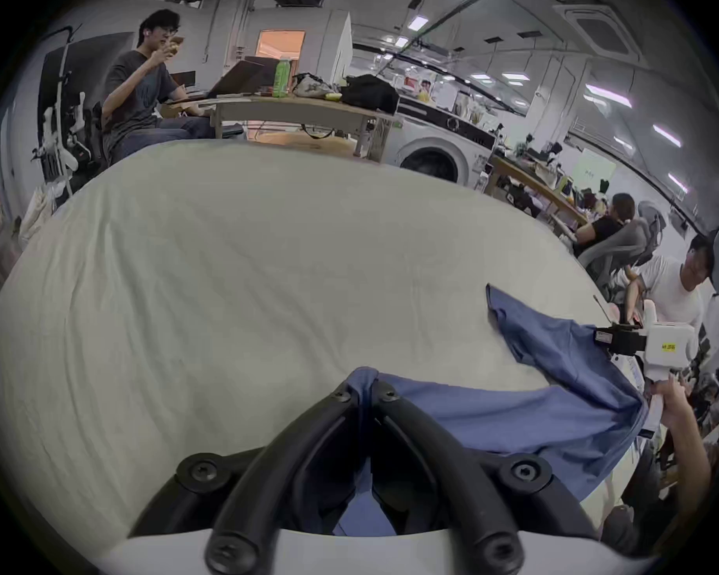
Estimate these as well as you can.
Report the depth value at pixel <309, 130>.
118 centimetres or so.
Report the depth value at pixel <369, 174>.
59 centimetres or so.
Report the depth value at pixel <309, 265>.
28 centimetres or so.
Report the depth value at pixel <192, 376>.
15 centimetres or so.
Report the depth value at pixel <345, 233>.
34 centimetres or so.
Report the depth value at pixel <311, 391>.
18 centimetres or so.
